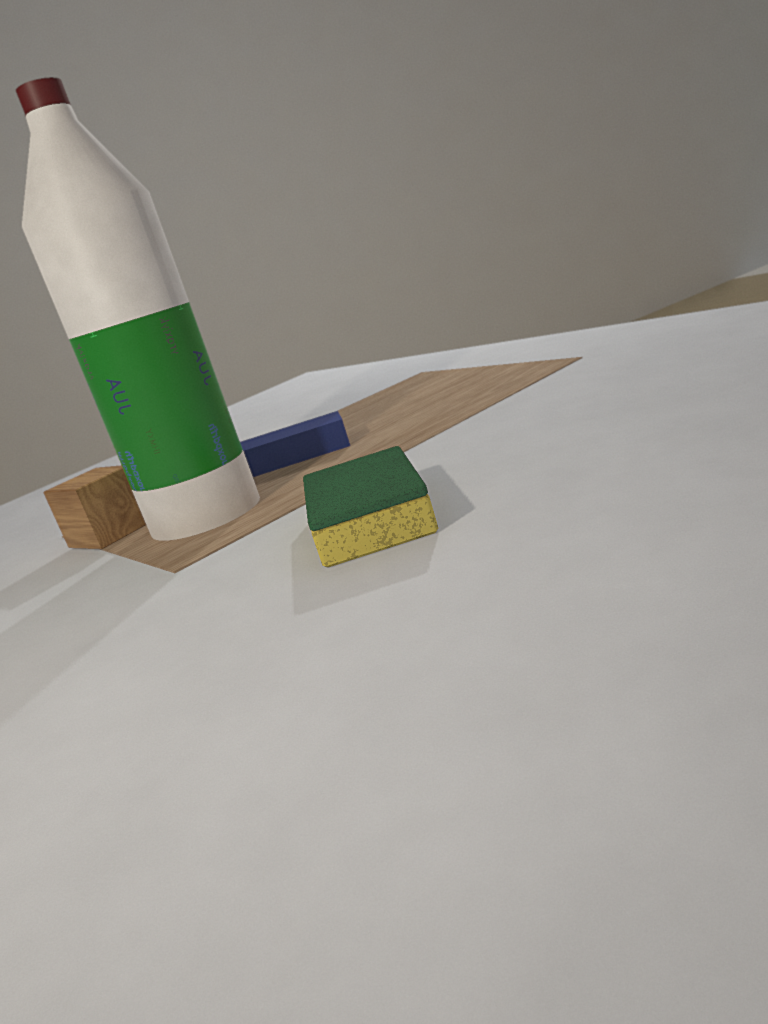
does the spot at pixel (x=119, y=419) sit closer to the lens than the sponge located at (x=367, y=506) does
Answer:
No.
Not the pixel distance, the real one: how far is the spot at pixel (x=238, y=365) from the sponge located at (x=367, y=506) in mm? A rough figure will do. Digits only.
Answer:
3048
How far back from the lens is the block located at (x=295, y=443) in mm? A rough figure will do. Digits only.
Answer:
677
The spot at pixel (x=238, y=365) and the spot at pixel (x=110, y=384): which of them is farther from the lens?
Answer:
spot at pixel (x=238, y=365)
